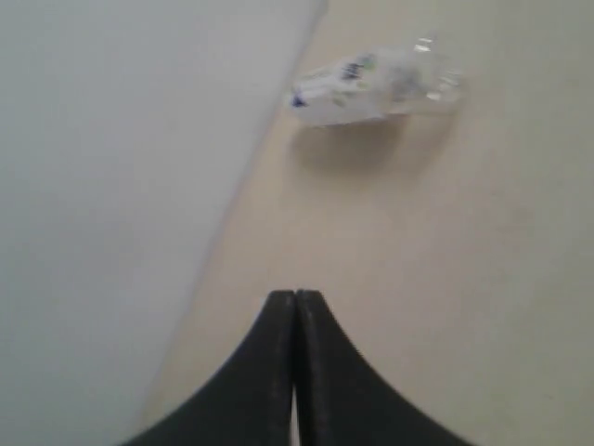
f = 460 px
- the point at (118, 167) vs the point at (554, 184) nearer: the point at (554, 184)
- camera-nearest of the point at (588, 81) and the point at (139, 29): the point at (588, 81)
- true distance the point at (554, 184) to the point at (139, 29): 42.0 cm
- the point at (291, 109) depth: 47.3 cm
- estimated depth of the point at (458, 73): 38.4 cm
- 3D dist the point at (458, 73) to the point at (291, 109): 16.6 cm
